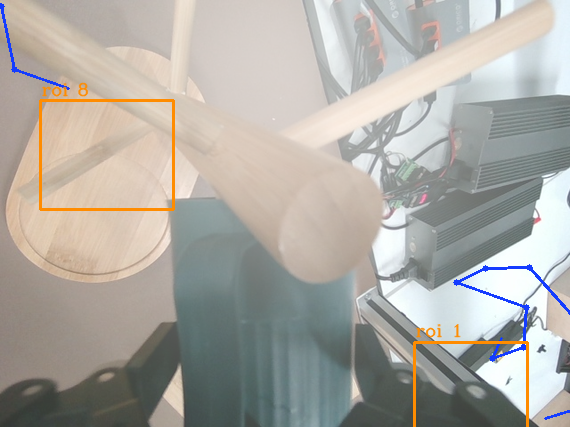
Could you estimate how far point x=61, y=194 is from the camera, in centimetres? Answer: 29
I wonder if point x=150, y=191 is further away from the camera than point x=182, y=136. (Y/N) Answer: Y
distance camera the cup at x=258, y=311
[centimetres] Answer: 11
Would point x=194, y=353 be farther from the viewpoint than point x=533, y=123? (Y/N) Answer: N
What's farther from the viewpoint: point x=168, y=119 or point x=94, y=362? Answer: point x=94, y=362
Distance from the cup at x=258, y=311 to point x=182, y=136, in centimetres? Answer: 6
